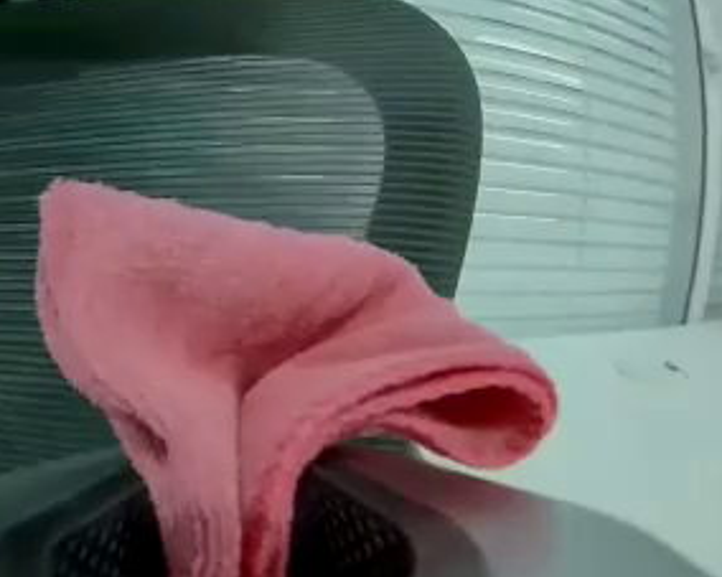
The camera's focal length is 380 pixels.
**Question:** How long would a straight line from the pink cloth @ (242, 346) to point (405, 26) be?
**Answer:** About 17.1 centimetres, straight-line.

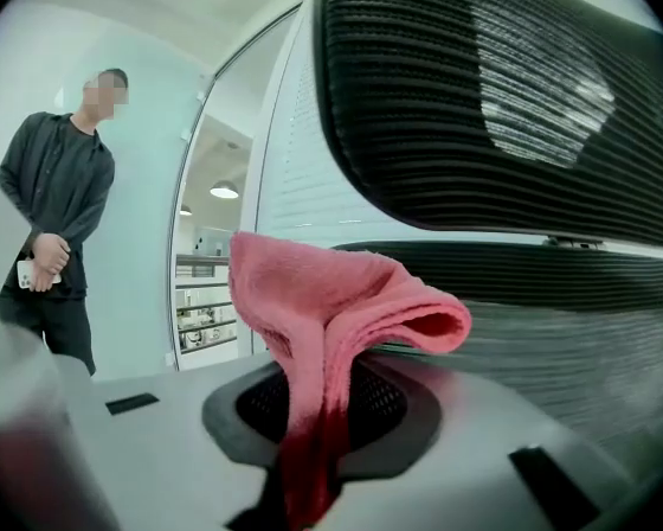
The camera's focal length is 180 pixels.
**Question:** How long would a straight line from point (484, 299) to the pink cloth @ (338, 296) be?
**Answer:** About 9.9 centimetres, straight-line.

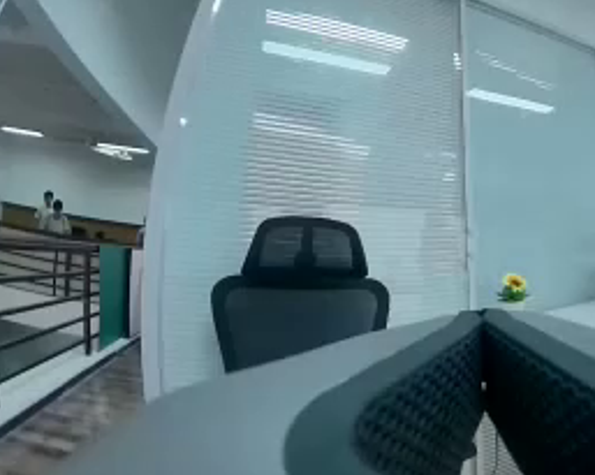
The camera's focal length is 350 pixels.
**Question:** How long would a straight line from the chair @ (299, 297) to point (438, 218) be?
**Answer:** About 59.2 centimetres, straight-line.

